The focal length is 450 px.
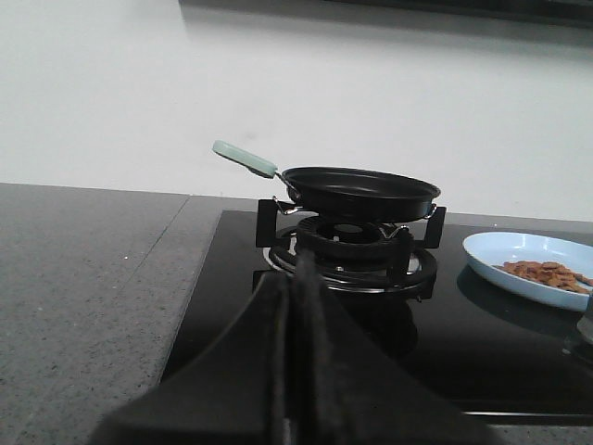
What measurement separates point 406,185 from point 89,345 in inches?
14.39

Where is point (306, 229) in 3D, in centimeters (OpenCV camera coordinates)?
(0.9, 2.9, 46.7)

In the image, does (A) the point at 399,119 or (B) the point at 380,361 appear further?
(A) the point at 399,119

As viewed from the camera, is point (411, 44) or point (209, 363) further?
point (411, 44)

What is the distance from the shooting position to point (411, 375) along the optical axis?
295mm

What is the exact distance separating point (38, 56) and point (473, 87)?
672 mm

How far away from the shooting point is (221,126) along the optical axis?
2.393 feet

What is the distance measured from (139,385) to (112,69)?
0.56 m

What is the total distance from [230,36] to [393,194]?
0.36m

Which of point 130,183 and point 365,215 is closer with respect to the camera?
point 365,215

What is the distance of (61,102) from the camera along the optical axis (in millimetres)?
704

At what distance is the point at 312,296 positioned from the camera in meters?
0.11

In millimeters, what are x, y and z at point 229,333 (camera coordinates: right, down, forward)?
(-13, 25, 87)

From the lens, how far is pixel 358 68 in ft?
2.35

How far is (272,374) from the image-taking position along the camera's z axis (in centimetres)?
7.4

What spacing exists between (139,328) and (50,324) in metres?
0.06

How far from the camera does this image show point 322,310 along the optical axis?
0.327 feet

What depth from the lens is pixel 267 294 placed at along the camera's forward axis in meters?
0.11

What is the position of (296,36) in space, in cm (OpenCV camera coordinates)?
(0.0, -25.3, 70.0)

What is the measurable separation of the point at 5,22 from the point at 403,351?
2.344 feet

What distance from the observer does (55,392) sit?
260 millimetres

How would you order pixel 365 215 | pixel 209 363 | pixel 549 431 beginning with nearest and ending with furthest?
pixel 209 363 → pixel 549 431 → pixel 365 215

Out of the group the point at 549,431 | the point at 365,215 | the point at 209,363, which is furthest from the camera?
the point at 365,215
